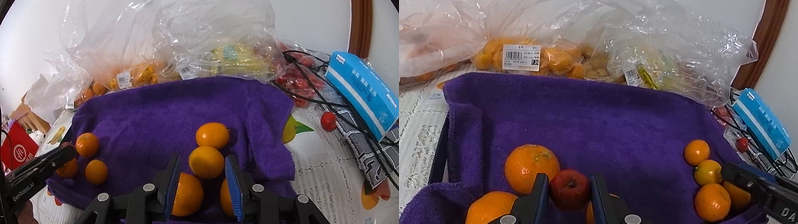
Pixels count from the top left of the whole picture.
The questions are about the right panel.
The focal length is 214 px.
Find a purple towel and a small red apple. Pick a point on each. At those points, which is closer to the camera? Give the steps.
Purple towel: pixel (590, 121), depth ≈ 24.6 cm
Small red apple: pixel (570, 190), depth ≈ 10.9 cm
Depths: 10.9 < 24.6
Answer: small red apple
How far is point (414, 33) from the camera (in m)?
0.17
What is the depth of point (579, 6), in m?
0.23
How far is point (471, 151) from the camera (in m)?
0.16
